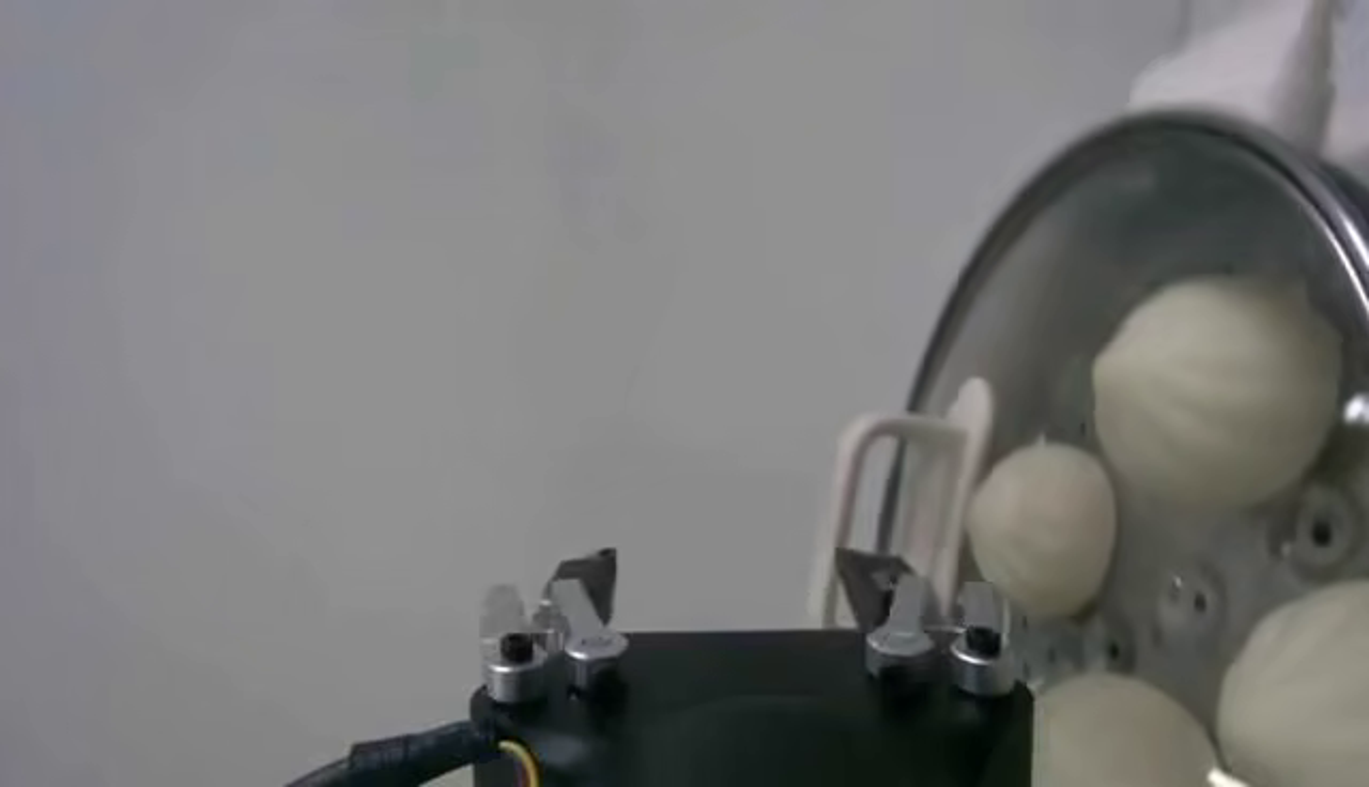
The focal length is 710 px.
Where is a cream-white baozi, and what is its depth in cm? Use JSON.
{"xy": [1042, 510], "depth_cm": 29.6}
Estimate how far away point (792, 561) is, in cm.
58.8
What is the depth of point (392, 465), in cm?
58.8
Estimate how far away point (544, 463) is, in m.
0.58
